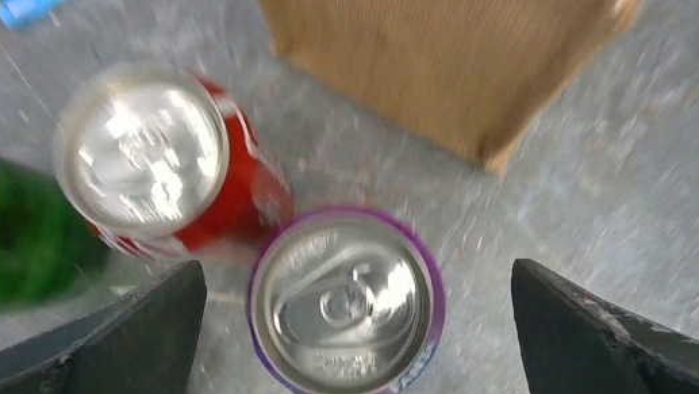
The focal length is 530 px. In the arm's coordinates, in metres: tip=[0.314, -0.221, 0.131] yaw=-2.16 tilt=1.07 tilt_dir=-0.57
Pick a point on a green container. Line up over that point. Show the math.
Green container: at (4, 238)
Spot straight below the gripper: (357, 273)
Offset right in the image ≈ -0.131 m
Offset up in the image ≈ 0.015 m
Image right, in the arm's axes = (cos(yaw), sin(yaw)) = (cos(-2.16), sin(-2.16)) = (-0.556, -0.831)
Image up, in the arm's axes = (-sin(yaw), cos(yaw)) = (0.831, -0.556)
Move = offset right × image right + offset up × image up = -0.131 × (-0.556, -0.831) + 0.015 × (0.831, -0.556) = (0.085, 0.101) m
Target = tip + move = (0.314, -0.221) + (0.085, 0.101) = (0.399, -0.120) m
Distance to move = √(0.085² + 0.101²) = 0.132 m
Already lined up (within 0.02 m)? 0.132 ≥ 0.02, so no
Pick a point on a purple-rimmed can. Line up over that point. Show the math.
Purple-rimmed can: at (346, 302)
Spot straight below the gripper: (357, 273)
Offset right in the image ≈ -0.003 m
Offset up in the image ≈ -0.009 m
Image right, in the arm's axes = (cos(yaw), sin(yaw)) = (cos(-2.16), sin(-2.16)) = (-0.556, -0.831)
Image up, in the arm's axes = (-sin(yaw), cos(yaw)) = (0.831, -0.556)
Move = offset right × image right + offset up × image up = -0.003 × (-0.556, -0.831) + (-0.009) × (0.831, -0.556) = (-0.006, 0.007) m
Target = tip + move = (0.314, -0.221) + (-0.006, 0.007) = (0.308, -0.214) m
Distance to move = √((-0.006)² + 0.007²) = 0.009 m
Already lined up (within 0.02 m)? 0.009 < 0.02, so yes
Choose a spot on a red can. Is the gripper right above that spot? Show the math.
Red can: at (160, 157)
Spot straight below the gripper: (357, 273)
Offset right in the image ≈ -0.061 m
Offset up in the image ≈ 0.035 m
Image right, in the arm's axes = (cos(yaw), sin(yaw)) = (cos(-2.16), sin(-2.16)) = (-0.556, -0.831)
Image up, in the arm's axes = (-sin(yaw), cos(yaw)) = (0.831, -0.556)
Move = offset right × image right + offset up × image up = -0.061 × (-0.556, -0.831) + 0.035 × (0.831, -0.556) = (0.063, 0.031) m
Target = tip + move = (0.314, -0.221) + (0.063, 0.031) = (0.377, -0.190) m
Distance to move = √(0.063² + 0.031²) = 0.070 m
Lined up (within 0.02 m)? 0.070 ≥ 0.02, so no
